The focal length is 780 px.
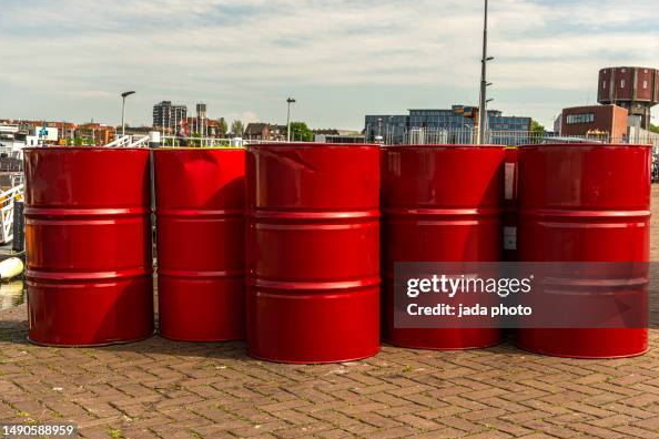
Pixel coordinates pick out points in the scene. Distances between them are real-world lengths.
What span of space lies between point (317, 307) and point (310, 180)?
99cm

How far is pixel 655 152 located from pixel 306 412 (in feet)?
183

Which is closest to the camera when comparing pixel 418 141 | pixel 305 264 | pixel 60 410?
pixel 60 410

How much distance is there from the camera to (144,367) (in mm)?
6014

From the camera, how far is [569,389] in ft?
17.8

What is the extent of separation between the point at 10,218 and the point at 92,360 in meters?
11.3

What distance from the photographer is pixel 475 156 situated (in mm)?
6472

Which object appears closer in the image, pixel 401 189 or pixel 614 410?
pixel 614 410

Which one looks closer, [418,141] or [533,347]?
[533,347]

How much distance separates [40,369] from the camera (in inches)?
234

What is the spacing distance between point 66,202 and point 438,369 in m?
3.34

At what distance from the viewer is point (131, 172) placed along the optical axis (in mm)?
6730

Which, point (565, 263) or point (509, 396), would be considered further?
point (565, 263)

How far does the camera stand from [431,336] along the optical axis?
21.5 feet

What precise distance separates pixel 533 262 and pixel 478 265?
44 centimetres

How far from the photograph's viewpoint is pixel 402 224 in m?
6.55

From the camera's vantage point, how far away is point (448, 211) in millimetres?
6445

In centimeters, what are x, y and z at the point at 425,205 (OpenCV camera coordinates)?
(79, -11, 647)

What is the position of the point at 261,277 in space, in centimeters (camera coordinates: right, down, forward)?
(-54, 46, 616)

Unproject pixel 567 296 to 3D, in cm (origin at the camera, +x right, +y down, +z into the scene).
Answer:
(191, 62, 629)

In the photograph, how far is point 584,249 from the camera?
622 centimetres

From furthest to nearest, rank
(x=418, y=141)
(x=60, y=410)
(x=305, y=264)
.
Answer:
(x=418, y=141) → (x=305, y=264) → (x=60, y=410)

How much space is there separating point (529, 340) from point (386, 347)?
119 cm
